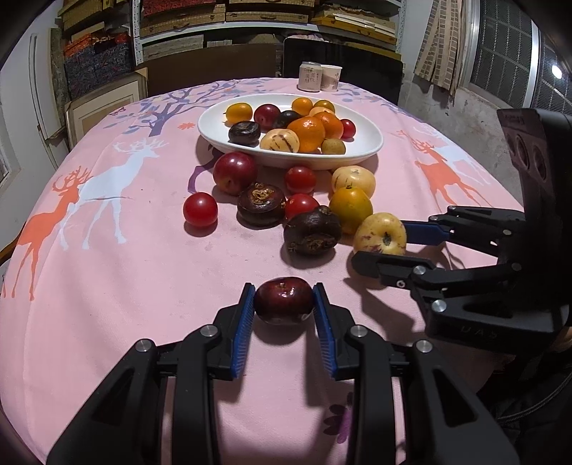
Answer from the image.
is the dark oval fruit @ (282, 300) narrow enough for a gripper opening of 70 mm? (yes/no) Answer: Yes.
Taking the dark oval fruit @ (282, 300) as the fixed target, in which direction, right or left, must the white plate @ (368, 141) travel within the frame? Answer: Left.
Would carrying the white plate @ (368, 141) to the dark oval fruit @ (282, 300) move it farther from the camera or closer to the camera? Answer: Closer.
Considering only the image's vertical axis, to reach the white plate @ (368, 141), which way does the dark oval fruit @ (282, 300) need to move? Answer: Up.
